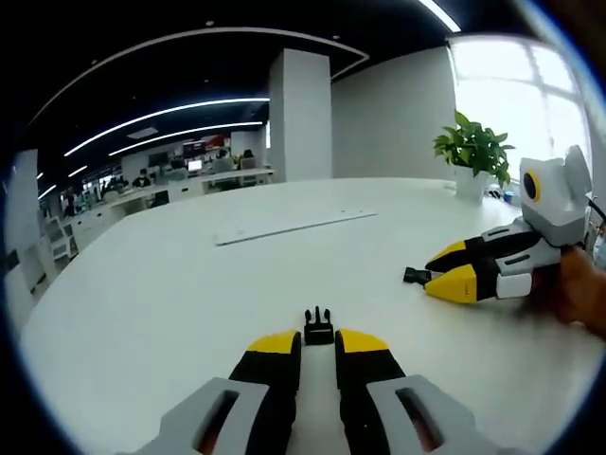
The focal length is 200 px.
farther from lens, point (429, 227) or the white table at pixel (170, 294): point (429, 227)
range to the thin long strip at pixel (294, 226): 33.0 cm
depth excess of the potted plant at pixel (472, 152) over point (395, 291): 34.4 cm
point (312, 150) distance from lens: 282.8 cm
